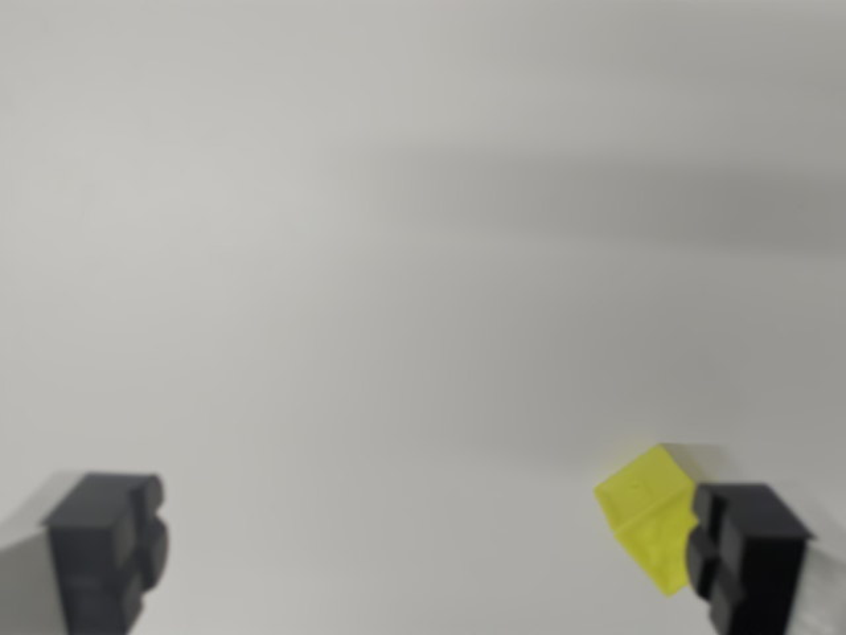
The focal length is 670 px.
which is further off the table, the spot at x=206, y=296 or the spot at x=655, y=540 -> the spot at x=655, y=540
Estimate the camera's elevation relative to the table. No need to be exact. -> 40 cm
